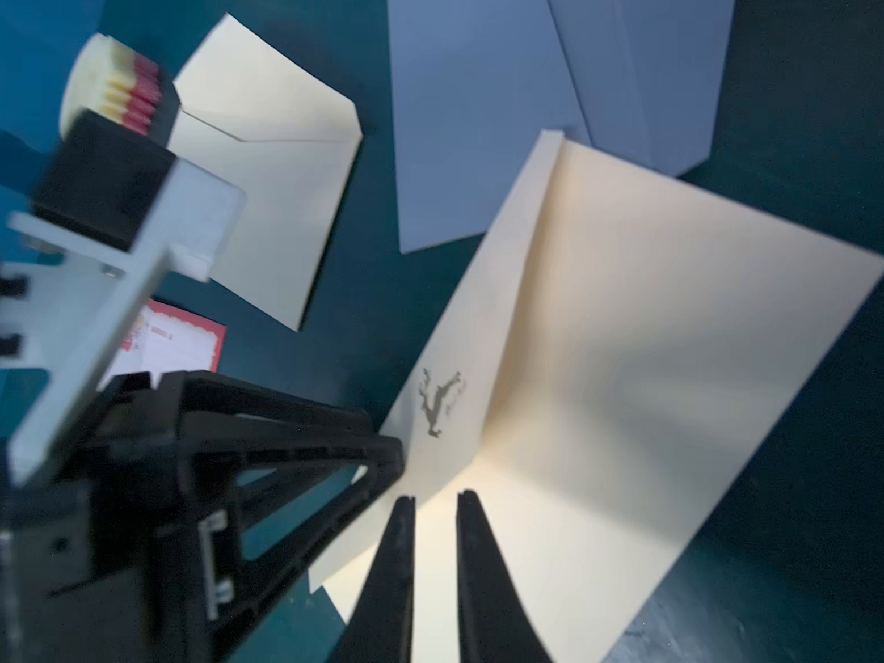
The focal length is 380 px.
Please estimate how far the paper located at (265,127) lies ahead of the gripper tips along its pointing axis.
223 mm.
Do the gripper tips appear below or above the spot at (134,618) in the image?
Above.
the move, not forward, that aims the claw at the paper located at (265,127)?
Left by 111 mm and up by 71 mm.
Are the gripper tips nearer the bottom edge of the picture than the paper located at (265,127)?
Yes.
